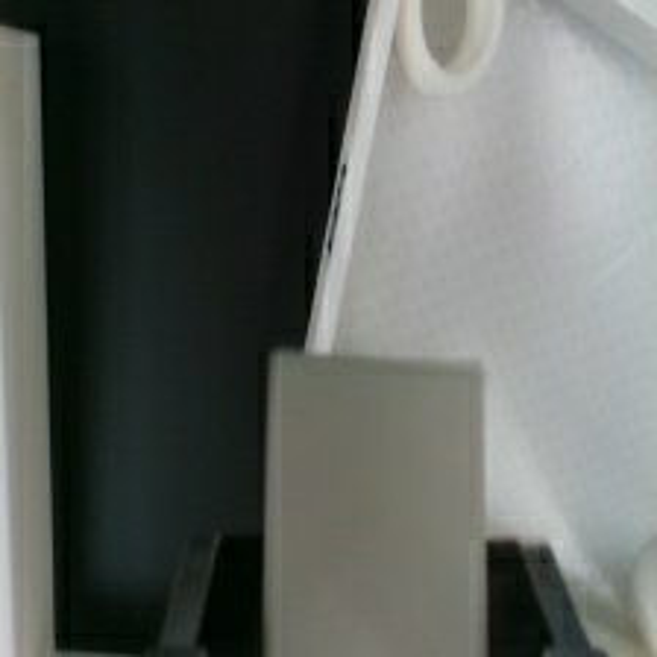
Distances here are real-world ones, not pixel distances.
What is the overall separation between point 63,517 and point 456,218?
0.185 meters

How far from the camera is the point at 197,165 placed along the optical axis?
0.188m

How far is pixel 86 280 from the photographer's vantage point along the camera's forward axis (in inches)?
7.52

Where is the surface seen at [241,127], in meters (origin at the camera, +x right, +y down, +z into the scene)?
(-0.037, -0.045, 0.187)

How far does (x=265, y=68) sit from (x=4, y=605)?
0.505ft

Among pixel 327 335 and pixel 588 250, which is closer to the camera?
pixel 327 335

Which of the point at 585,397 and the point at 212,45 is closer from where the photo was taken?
the point at 212,45

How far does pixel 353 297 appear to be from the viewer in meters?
0.198

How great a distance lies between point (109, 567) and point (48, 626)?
1.17 inches

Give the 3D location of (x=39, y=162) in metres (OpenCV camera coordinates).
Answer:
(-0.115, -0.035, 0.182)

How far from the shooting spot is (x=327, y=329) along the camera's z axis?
18.2 cm

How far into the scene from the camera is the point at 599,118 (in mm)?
195

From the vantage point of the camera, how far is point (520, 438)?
213 mm

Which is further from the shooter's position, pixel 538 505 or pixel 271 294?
pixel 538 505

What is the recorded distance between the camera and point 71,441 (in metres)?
0.199

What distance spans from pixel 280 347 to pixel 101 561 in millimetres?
96

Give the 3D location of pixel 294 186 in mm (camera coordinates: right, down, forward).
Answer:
(-16, -32, 192)

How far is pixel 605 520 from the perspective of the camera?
0.222 m

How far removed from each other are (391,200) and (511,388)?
74mm

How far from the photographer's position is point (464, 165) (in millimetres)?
193

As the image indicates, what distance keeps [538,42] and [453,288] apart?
65mm
